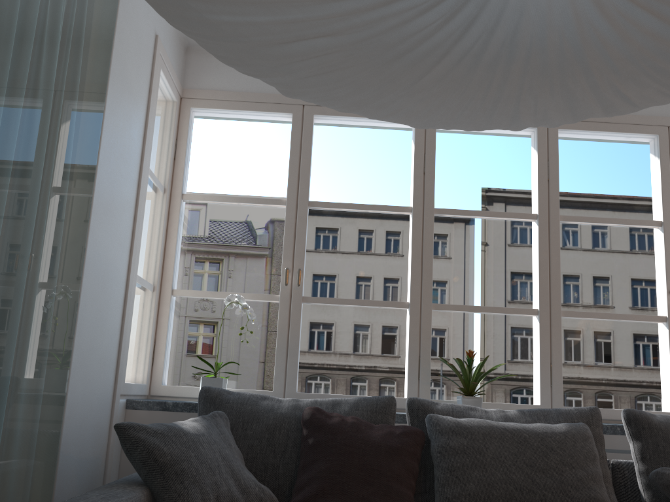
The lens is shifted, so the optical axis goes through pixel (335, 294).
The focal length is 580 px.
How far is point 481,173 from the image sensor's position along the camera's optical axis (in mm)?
27095

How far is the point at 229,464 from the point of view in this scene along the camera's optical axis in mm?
2014

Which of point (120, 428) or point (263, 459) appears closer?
point (120, 428)

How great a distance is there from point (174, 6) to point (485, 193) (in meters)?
55.6

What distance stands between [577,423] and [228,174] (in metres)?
29.5

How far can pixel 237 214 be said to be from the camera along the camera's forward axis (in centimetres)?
6139

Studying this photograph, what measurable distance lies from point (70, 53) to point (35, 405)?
1.15m

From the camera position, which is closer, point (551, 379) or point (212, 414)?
point (212, 414)

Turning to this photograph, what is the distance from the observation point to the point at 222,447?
6.75 feet

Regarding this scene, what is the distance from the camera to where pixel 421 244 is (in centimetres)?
312

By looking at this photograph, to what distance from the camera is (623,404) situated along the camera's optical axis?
46.5 m

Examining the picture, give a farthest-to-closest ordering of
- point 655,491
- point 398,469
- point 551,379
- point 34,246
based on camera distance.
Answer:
point 551,379 → point 655,491 → point 398,469 → point 34,246

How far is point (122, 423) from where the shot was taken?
1914 millimetres

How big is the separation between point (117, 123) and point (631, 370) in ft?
168

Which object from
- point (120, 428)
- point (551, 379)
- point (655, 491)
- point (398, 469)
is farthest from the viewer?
point (551, 379)

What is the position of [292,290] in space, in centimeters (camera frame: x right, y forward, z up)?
(-22, 306, 2)

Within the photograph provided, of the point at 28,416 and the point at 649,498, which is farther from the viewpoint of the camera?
the point at 649,498

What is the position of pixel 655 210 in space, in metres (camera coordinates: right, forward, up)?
(16.68, 30.07, 4.35)

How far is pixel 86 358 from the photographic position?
7.10 feet

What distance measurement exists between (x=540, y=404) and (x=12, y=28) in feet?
8.93

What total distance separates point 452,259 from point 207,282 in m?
25.5

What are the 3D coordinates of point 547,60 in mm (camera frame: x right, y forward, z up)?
(364, 992, 401)

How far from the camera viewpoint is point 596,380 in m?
47.9
